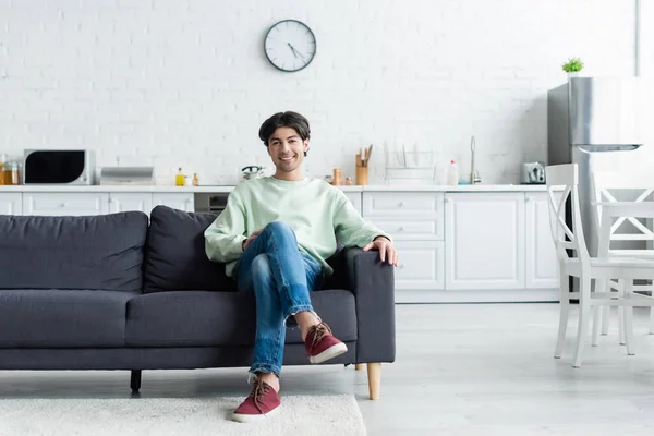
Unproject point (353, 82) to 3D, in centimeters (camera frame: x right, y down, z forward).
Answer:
(21, -107, 577)

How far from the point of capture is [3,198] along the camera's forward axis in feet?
17.0

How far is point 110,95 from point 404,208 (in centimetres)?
245

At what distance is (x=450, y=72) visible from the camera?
5805 mm

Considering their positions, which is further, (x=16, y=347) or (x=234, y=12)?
(x=234, y=12)

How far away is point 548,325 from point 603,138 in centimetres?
165

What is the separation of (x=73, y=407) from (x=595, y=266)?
86.6 inches

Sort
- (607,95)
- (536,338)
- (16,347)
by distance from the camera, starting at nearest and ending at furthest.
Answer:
(16,347)
(536,338)
(607,95)

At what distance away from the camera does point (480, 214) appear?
5305mm

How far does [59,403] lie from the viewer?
256 cm

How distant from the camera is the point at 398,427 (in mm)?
2352

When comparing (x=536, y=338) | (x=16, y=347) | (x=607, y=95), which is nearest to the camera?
(x=16, y=347)

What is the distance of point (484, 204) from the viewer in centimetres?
530

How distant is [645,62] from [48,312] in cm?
497

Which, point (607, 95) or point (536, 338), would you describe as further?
point (607, 95)

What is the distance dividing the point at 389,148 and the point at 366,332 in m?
3.32

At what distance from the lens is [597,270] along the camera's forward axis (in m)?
3.20

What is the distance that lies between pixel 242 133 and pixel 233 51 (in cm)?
64

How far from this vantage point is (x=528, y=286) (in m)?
5.33

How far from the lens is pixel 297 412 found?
2.44 meters

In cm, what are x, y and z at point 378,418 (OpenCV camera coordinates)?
(17, 67, 247)

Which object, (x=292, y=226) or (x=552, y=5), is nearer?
(x=292, y=226)

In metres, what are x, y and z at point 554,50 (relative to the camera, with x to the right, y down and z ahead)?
(1.81, -1.33, 5.82)
